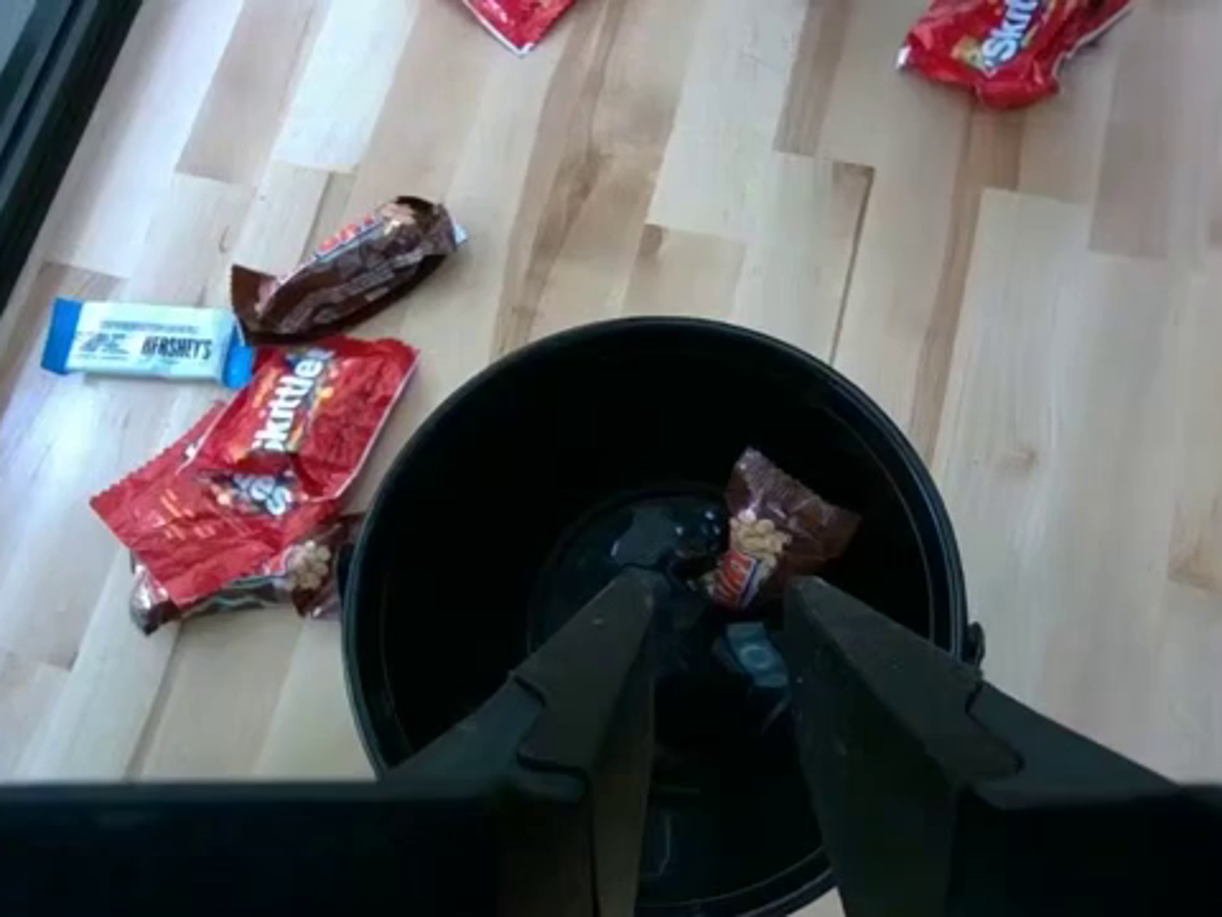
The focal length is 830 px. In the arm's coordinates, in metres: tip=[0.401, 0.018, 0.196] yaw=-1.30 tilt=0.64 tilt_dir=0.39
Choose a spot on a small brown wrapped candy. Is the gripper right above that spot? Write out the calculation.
Small brown wrapped candy: pixel (772, 531)
Going straight down, the gripper lands at: (725, 675)
Gap right in the image: about 0.015 m
Gap up in the image: about 0.037 m
Image right, in the arm's axes = (cos(yaw), sin(yaw)) = (cos(-1.30), sin(-1.30)) = (0.267, -0.964)
Image up, in the arm's axes = (-sin(yaw), cos(yaw)) = (0.964, 0.267)
Move = gap right * image right + gap up * image up = 0.015 * (0.267, -0.964) + 0.037 * (0.964, 0.267) = (0.040, -0.005) m
Goal = tip + move = (0.401, 0.018) + (0.040, -0.005) = (0.441, 0.013) m
Length of the move = sqrt(0.040^2 + (-0.005)^2) = 0.040 m
Lined up (within 0.02 m)? 0.040 >= 0.02, so no
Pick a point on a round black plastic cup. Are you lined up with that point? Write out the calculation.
Round black plastic cup: pixel (411, 612)
Going straight down, the gripper lands at: (725, 675)
Gap right in the image: about -0.085 m
Gap up in the image: about 0.012 m
Image right, in the arm's axes = (cos(yaw), sin(yaw)) = (cos(-1.30), sin(-1.30)) = (0.267, -0.964)
Image up, in the arm's axes = (-sin(yaw), cos(yaw)) = (0.964, 0.267)
Move = gap right * image right + gap up * image up = -0.085 * (0.267, -0.964) + 0.012 * (0.964, 0.267) = (-0.011, 0.085) m
Goal = tip + move = (0.401, 0.018) + (-0.011, 0.085) = (0.390, 0.103) m
Length of the move = sqrt((-0.011)^2 + 0.085^2) = 0.086 m
Lined up (within 0.02 m)? 0.086 >= 0.02, so no
